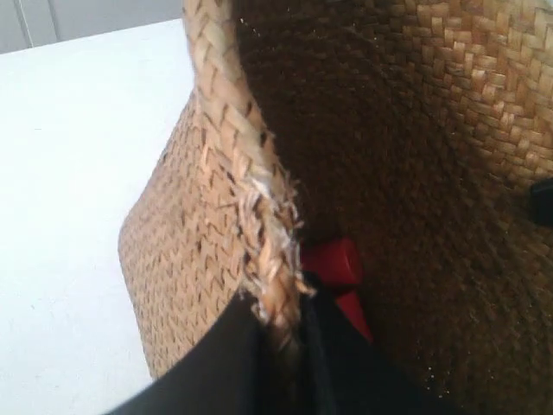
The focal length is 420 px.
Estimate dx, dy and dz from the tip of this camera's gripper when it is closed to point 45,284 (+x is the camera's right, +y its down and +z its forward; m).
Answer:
(-0.206, 0.053, 0.263)

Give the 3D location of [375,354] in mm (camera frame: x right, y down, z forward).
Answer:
(18, 29, 76)

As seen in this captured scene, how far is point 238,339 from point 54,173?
446 millimetres

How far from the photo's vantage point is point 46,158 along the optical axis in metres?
0.47

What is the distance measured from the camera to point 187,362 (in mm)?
74

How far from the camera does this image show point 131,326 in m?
0.37

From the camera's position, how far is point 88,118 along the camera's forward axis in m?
0.52

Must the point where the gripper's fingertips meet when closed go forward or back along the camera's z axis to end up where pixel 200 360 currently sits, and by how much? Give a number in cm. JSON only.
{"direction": "back", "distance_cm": 4.5}

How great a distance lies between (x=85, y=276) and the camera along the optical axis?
394 mm

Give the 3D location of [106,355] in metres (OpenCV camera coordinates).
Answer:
(-0.138, 0.138, 0.353)

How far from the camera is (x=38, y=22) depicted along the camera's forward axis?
65.2cm

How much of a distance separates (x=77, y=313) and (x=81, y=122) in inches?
9.59

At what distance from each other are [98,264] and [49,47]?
1.167 ft

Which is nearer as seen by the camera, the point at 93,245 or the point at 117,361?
the point at 117,361

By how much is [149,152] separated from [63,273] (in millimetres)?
171

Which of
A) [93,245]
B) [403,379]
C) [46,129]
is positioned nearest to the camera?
[403,379]

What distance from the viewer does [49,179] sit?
0.46m

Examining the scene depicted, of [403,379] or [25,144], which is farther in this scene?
[25,144]

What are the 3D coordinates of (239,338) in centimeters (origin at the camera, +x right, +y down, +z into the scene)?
(-0.7, 2.8, 8.1)

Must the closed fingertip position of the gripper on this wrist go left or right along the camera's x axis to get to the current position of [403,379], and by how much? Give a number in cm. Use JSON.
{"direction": "right", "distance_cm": 1.9}

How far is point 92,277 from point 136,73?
0.31 metres

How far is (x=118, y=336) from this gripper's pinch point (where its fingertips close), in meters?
0.29

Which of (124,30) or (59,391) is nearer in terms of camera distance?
(59,391)

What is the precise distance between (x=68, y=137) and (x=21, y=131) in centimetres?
5.1

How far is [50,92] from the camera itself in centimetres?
53.7

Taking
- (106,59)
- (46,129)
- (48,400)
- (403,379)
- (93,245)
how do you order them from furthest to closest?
1. (106,59)
2. (46,129)
3. (93,245)
4. (48,400)
5. (403,379)

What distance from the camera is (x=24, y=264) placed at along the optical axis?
391 mm
